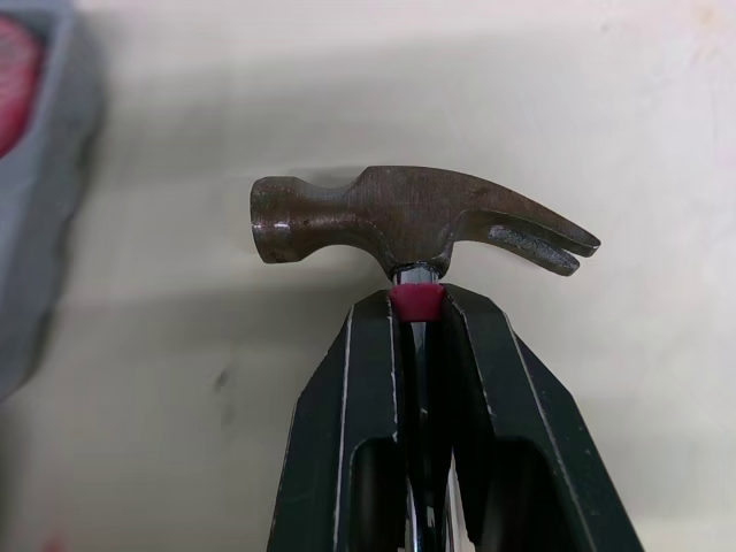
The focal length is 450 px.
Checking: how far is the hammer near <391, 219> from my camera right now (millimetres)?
Approx. 98 millimetres
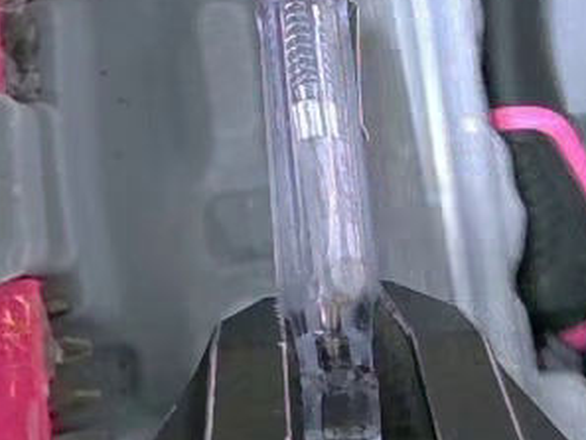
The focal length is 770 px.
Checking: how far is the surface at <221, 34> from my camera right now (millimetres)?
Approx. 136 millimetres
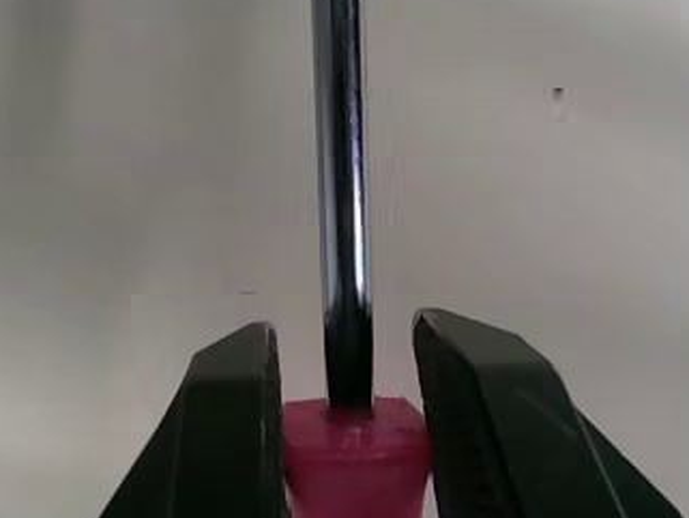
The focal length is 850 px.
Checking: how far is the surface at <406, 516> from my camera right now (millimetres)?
Approx. 92 millimetres
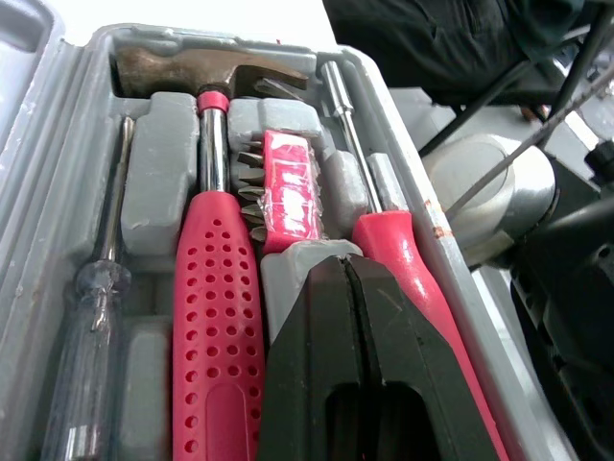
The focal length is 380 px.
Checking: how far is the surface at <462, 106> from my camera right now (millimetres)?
Approx. 835 millimetres
